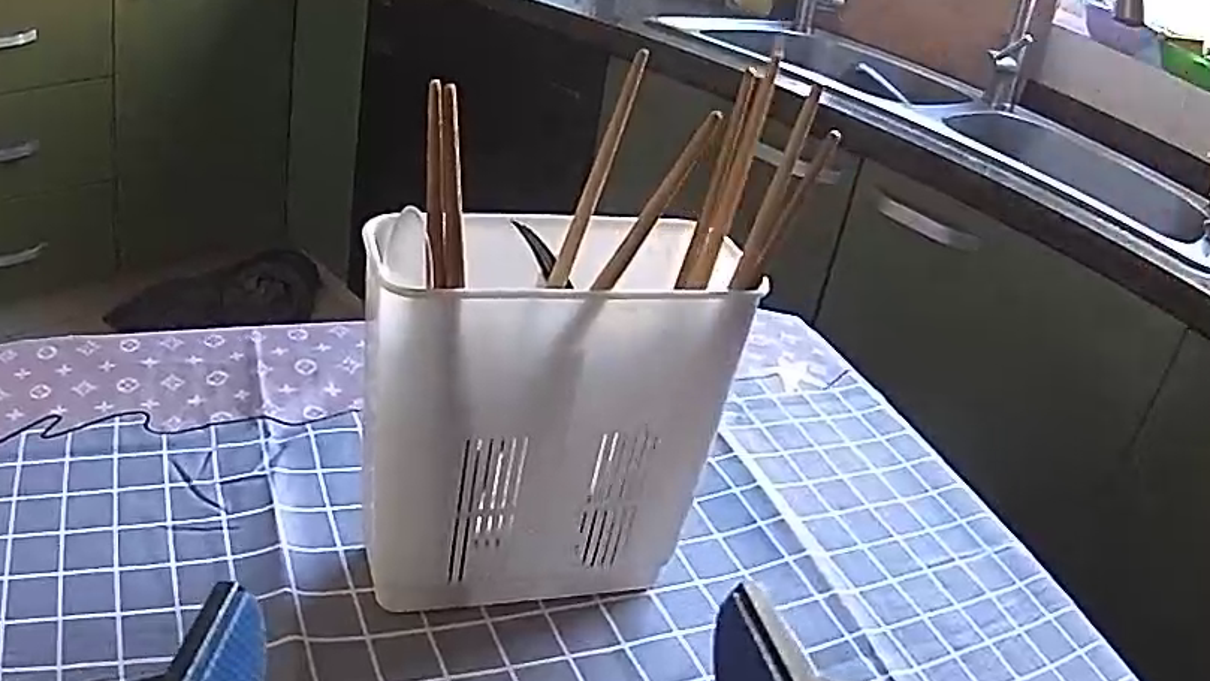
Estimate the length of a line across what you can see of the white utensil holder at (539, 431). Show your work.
True size ≈ 16.1 cm
Edges: (561, 596), (564, 217)
Apparent size = √((564 - 561)² + (596 - 217)²) = 379 px
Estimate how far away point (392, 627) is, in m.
0.375
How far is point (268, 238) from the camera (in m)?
2.077
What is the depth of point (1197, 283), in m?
0.670
